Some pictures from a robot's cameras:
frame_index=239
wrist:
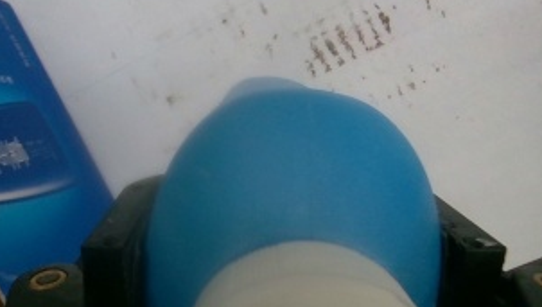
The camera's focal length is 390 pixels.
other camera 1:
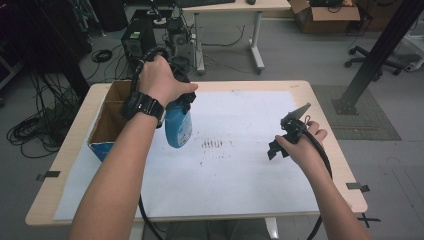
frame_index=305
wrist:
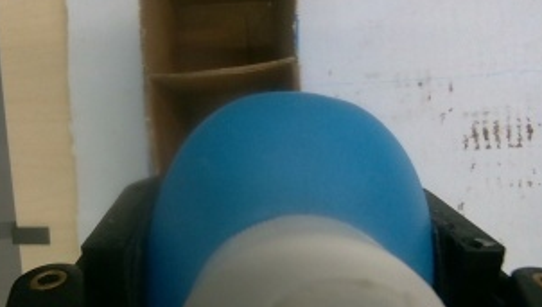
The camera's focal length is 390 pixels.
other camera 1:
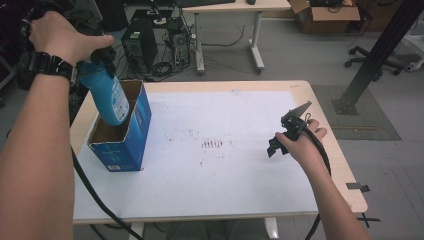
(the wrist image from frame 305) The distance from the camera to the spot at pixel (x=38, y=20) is forty-one centimetres.
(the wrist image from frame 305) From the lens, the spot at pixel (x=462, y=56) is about forty-three centimetres away.
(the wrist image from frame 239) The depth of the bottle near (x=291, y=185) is seven centimetres.
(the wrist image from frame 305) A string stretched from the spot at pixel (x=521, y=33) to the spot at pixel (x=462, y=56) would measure six centimetres.
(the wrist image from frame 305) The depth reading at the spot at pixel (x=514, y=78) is forty-three centimetres.
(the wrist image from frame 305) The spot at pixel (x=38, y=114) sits forty-two centimetres from the camera.
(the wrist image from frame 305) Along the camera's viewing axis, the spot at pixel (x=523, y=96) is forty-three centimetres out.
